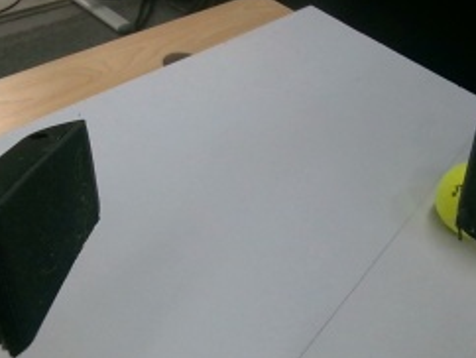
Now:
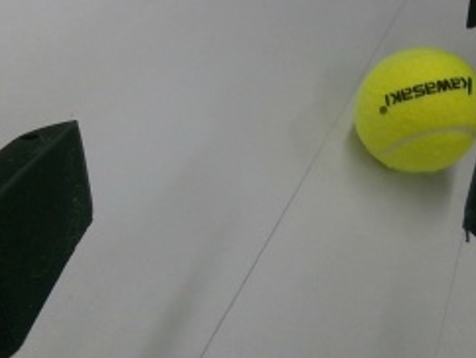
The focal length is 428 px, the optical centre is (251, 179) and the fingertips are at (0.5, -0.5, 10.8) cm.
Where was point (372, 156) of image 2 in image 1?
[446, 225]
